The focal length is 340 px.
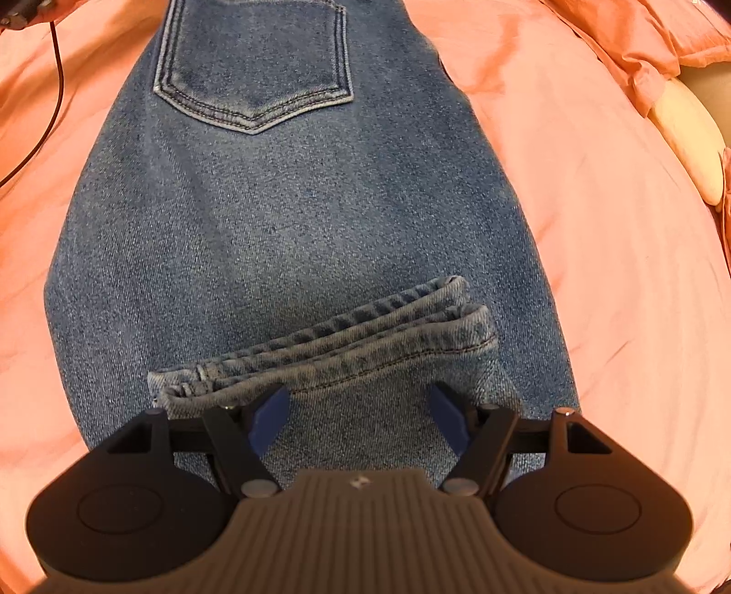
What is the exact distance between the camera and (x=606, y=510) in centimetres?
4.3

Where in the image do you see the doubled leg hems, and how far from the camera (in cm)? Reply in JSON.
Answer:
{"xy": [347, 352], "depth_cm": 14.0}

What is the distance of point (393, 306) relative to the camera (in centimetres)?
15.5

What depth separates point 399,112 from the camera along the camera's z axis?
0.596ft

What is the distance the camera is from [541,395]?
150mm

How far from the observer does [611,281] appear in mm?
204

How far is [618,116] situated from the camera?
0.875ft

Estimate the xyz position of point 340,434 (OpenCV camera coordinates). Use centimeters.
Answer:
(-1.0, 5.2, 13.6)

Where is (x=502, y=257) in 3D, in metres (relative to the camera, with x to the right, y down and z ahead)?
(0.076, -0.029, 0.176)

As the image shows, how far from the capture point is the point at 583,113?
0.248 metres

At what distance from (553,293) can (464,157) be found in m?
0.101

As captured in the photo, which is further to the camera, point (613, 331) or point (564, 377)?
point (613, 331)

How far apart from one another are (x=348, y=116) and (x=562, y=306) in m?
0.175

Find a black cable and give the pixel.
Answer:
(60, 85)

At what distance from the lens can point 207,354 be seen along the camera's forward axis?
143mm

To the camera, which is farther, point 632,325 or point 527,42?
point 527,42

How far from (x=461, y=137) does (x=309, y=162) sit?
0.314 feet

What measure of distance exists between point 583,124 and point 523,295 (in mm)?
222

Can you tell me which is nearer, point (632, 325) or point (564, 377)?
point (564, 377)
